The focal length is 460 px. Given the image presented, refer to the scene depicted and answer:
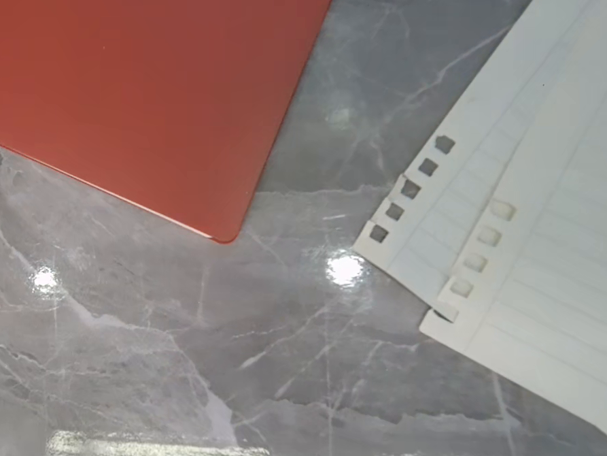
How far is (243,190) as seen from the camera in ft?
0.627

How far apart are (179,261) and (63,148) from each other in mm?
73

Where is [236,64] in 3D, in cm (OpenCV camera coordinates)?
(-2.9, -6.3, 19.6)

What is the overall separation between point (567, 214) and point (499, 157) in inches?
1.09

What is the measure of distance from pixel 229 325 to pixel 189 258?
0.031 metres

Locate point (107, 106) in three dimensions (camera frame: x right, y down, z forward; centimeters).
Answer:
(-8.6, -5.2, 19.3)

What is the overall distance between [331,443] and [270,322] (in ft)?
0.159

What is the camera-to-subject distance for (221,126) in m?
0.194

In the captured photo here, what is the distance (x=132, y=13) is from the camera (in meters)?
0.197

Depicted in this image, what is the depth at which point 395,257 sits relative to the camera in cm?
19.2

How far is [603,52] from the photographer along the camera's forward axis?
0.667ft

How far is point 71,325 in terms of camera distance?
18.4 centimetres

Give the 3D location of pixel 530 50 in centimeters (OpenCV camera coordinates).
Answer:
(7.5, -5.8, 20.3)

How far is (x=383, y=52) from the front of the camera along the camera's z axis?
203 mm

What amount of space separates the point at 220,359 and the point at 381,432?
0.065 meters

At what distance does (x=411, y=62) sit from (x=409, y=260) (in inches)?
2.79

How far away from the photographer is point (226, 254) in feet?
0.627

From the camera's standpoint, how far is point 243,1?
19.9cm
